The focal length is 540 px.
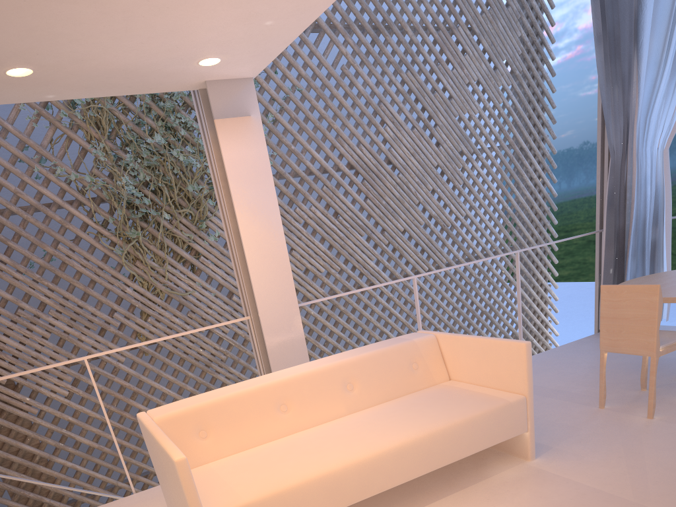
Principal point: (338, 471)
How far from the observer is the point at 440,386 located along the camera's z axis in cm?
171

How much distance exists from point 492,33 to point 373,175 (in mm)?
1526

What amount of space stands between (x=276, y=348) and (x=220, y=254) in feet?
5.59

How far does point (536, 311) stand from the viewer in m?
5.04

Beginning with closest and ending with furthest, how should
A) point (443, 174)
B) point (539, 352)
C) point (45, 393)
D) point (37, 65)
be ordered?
point (37, 65) → point (45, 393) → point (443, 174) → point (539, 352)

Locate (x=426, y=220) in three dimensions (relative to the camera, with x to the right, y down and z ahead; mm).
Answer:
(666, -1884, 4075)

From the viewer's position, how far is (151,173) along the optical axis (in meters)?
2.95

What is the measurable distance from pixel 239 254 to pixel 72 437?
1.77 meters

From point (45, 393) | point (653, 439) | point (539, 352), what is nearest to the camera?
point (653, 439)

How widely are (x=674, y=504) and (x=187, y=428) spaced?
1210 mm

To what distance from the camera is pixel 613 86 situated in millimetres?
2270

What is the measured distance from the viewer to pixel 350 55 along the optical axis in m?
3.43

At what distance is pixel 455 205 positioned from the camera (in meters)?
4.20

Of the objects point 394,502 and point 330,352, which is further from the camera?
point 330,352

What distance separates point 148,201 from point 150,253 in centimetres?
27

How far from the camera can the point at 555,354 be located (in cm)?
257

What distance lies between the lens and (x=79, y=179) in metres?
2.78

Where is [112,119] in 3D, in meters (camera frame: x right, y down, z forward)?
(-1.15, -1.80, 2.78)

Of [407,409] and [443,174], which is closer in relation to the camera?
[407,409]

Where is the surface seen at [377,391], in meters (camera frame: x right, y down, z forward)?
(0.12, -0.25, 1.67)

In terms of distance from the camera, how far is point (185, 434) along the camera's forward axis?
145cm

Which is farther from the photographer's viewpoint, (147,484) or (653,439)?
(147,484)

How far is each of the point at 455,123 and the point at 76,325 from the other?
3093mm
